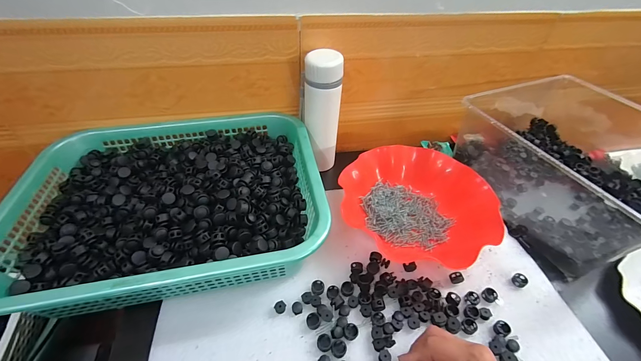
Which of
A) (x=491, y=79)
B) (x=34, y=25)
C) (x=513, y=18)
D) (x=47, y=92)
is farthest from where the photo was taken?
(x=491, y=79)

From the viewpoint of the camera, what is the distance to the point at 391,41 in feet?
1.54

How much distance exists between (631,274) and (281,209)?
0.49 meters

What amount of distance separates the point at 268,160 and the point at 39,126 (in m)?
0.36

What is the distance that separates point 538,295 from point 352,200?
0.904 ft

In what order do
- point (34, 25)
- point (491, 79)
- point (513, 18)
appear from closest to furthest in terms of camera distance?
point (34, 25) → point (513, 18) → point (491, 79)

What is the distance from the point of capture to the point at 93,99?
0.44 metres

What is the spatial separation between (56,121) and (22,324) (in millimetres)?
296

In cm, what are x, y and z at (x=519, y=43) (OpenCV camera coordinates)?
(36.1, -24.9, 52.5)

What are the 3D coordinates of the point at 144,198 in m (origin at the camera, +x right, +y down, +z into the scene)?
(-0.243, 0.025, 0.400)

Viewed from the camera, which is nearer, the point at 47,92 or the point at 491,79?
the point at 47,92

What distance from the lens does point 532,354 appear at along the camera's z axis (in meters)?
0.33

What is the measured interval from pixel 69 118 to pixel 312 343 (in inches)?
19.30

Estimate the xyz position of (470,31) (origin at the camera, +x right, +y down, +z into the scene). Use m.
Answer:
(0.255, -0.254, 0.492)

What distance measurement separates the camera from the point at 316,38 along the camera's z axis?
443 mm

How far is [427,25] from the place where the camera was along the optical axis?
1.525 ft

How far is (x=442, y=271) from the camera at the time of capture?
40.1cm

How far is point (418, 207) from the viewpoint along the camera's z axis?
47.7cm

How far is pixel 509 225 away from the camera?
471 mm

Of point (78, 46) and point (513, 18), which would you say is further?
point (513, 18)

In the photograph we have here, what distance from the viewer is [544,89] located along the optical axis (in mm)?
604

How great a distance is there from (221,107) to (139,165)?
0.16 metres

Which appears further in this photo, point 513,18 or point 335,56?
point 513,18
